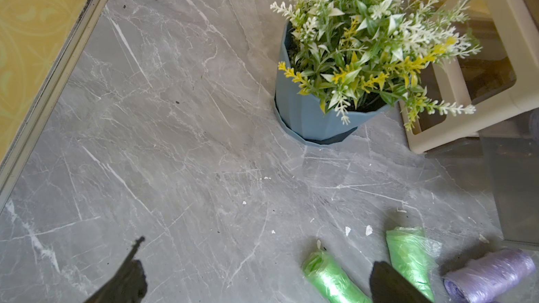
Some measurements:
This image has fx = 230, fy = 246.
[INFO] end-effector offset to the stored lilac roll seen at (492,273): right by 282 millimeters / down by 165 millimeters / forward by 116 millimeters
